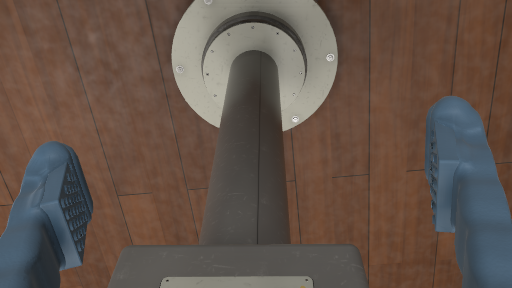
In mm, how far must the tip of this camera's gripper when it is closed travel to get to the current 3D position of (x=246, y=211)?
559

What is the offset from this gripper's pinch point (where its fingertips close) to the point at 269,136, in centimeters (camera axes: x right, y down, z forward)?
(2.9, -2.0, 78.9)

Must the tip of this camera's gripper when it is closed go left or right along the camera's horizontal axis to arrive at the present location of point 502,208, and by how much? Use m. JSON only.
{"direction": "right", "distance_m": 0.061}

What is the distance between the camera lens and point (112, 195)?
1857mm

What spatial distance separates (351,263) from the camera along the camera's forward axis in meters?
0.583

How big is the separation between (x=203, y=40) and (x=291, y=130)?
0.455 m

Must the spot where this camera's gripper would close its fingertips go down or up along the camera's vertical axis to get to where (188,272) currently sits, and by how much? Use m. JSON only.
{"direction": "down", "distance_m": 0.152}

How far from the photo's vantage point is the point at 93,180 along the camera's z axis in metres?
1.824

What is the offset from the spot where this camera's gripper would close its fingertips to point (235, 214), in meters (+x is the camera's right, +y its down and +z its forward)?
(-0.030, 0.103, 0.545)

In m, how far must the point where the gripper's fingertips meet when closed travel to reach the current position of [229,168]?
0.674

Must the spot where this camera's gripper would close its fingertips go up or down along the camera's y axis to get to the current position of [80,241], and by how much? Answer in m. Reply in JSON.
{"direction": "down", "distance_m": 0.027}

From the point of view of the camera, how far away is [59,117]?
1.694 meters

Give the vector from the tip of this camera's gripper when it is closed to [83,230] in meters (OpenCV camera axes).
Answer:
(-0.058, 0.025, -0.014)

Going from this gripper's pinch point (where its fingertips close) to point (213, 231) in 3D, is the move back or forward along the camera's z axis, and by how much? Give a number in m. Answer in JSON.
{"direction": "forward", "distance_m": 0.531}

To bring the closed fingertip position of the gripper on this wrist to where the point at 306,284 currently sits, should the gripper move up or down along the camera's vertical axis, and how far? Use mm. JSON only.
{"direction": "down", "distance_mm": 160}

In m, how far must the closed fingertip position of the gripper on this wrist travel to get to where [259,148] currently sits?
0.726

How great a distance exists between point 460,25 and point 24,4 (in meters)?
1.391

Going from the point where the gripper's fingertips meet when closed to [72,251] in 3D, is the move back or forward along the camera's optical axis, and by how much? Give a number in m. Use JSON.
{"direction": "back", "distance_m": 0.028}

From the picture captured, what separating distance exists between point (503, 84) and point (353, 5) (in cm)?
59.6

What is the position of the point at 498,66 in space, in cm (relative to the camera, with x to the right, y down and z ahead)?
(80.9, -25.9, 157.7)
